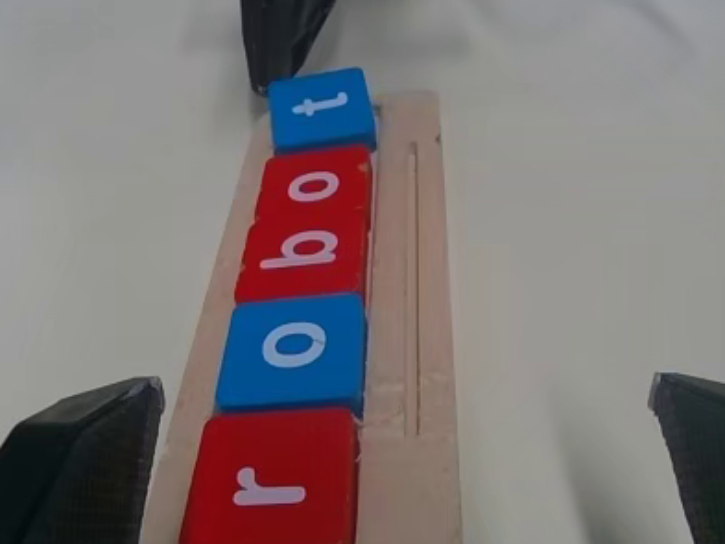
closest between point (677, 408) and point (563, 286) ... point (677, 408)
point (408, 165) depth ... 7.9 inches
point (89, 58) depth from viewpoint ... 12.2 inches
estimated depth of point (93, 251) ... 8.1 inches
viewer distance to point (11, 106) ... 11.3 inches
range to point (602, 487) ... 5.0 inches
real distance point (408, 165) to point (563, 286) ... 2.3 inches
